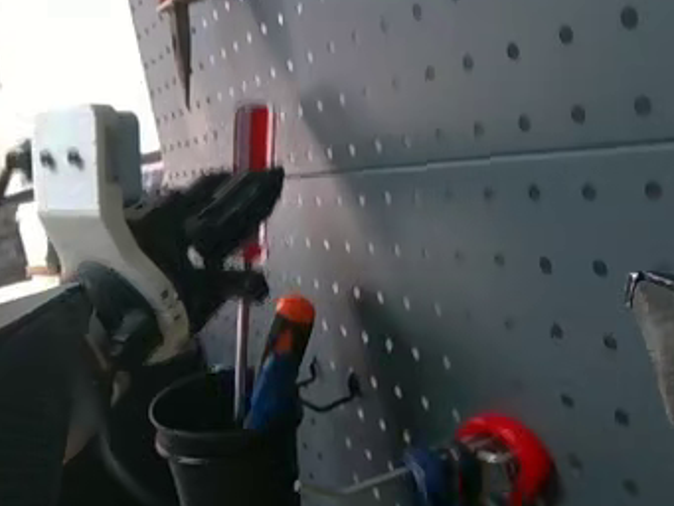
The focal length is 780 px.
which of the spot at (x=350, y=252) and the spot at (x=609, y=418) does the camera see from farther away
Answer: The spot at (x=350, y=252).
The spot at (x=271, y=465) is how far from the camera?
Answer: 416 mm.
Checking: how far is the spot at (x=611, y=52) from my camera right now?
Answer: 222 mm.
